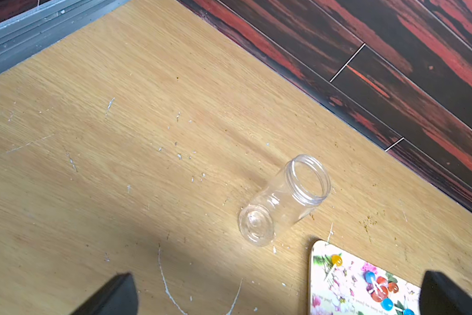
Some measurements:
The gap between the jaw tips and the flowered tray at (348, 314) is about 342 millimeters.
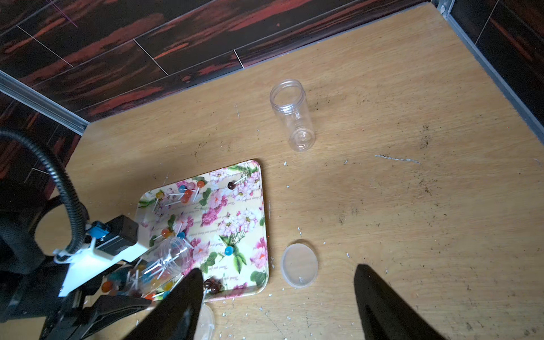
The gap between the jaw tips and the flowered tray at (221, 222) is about 275 millimeters.
